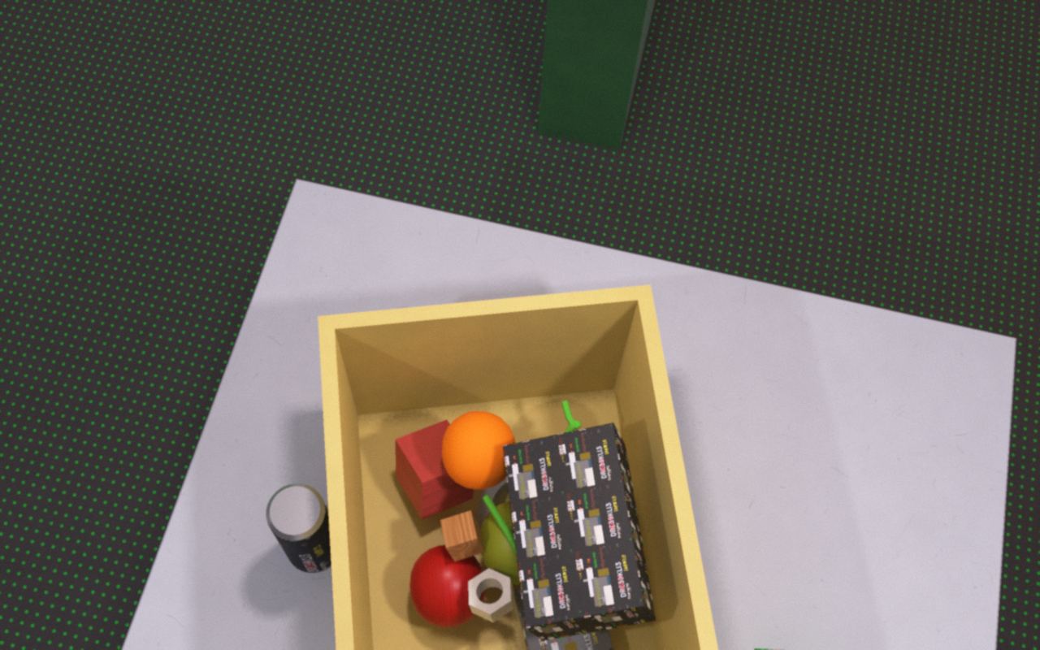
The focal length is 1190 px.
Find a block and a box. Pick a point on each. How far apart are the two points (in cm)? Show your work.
Block: at (462, 535), depth ≈ 109.1 cm
Box: at (577, 534), depth ≈ 101.5 cm
Difference across the image ≈ 10.2 cm
Depth difference = 109.1 - 101.5 = 7.6 cm
Straight-line distance = sqrt(difference across the image^2 + depth difference^2) = sqrt(10.2^2 + 7.6^2) = 12.7 cm
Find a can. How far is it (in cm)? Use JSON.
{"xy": [301, 526], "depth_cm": 106.4}
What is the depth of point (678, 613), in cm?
102.2
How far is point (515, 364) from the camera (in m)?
1.175
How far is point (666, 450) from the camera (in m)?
1.014
